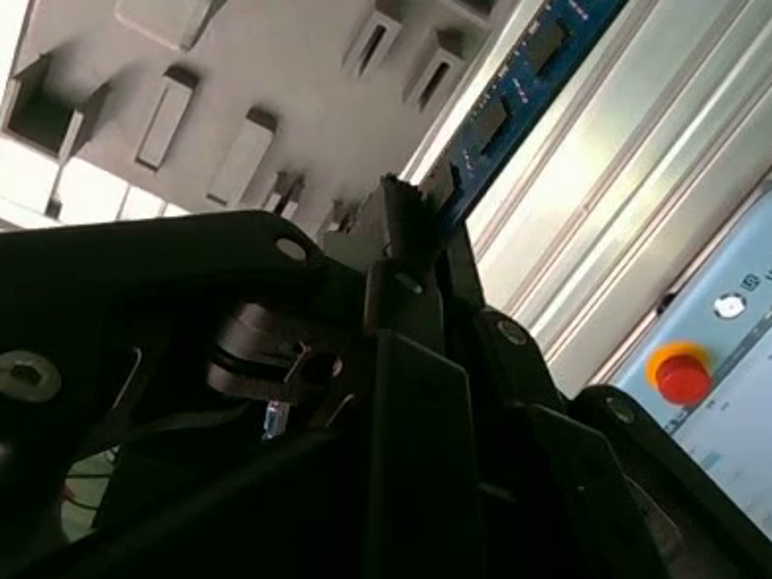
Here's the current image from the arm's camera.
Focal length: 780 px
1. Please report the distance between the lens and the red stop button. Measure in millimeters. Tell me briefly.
Looks like 449 mm.
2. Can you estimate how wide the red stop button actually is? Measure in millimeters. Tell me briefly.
My estimate is 27 mm.
